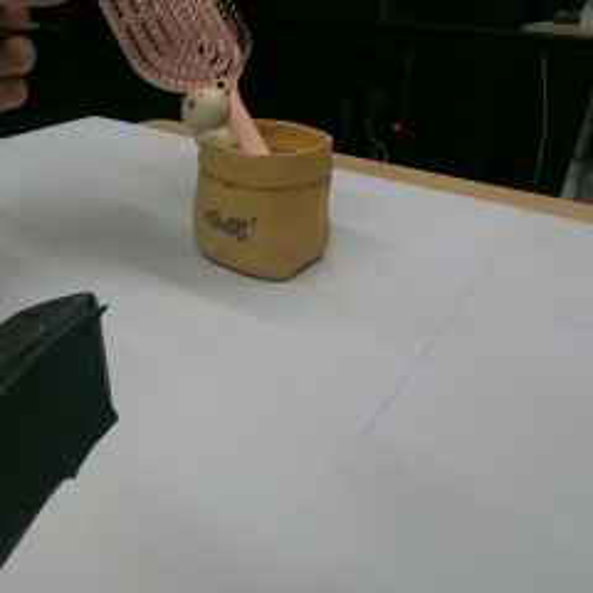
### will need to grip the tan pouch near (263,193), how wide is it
0.076 meters

